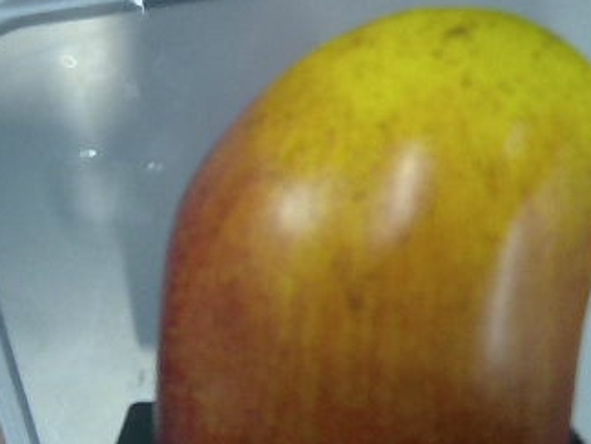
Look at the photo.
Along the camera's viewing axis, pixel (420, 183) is 112 mm out.
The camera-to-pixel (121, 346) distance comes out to 187 mm.
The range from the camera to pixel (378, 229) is 112 mm.
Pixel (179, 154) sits 169 mm from the camera.
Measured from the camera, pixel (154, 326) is 186 mm away.
